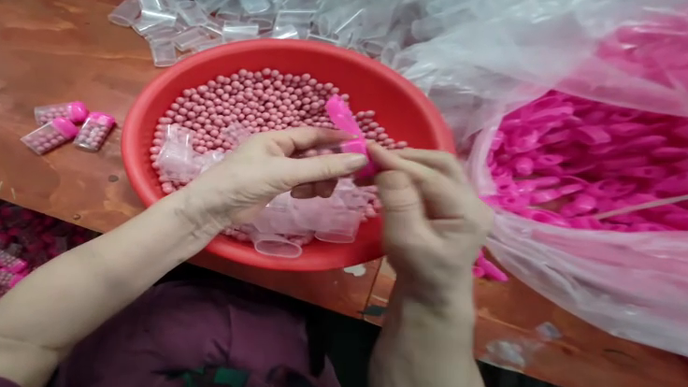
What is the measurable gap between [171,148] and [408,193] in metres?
0.229

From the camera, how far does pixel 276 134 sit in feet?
0.722

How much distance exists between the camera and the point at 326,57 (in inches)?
14.43

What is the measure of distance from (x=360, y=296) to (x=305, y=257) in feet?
0.546

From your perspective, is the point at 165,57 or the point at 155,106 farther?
the point at 165,57

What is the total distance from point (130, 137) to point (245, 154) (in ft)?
0.453

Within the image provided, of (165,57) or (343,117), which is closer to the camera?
(343,117)

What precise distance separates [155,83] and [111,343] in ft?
1.258

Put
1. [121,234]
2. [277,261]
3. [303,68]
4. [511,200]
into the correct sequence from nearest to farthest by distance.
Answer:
[121,234]
[277,261]
[303,68]
[511,200]

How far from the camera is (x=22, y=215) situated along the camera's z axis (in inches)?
17.41

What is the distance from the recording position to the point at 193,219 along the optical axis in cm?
19.1

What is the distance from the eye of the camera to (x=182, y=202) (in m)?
0.183

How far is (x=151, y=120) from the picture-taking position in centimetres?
26.7

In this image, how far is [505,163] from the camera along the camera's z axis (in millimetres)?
552

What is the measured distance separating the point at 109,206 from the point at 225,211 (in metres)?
0.218

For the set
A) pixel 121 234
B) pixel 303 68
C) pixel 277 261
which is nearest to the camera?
pixel 121 234

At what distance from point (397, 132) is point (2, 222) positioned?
0.801 m

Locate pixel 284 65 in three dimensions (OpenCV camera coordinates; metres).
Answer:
(-0.064, -0.207, 0.363)

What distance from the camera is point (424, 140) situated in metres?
0.387

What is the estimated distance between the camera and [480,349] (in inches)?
18.16

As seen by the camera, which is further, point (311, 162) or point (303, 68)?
point (303, 68)

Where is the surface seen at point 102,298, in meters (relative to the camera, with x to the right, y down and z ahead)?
(-0.164, 0.106, 0.170)

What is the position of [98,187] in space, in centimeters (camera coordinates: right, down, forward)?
(-29.3, -0.9, 29.3)
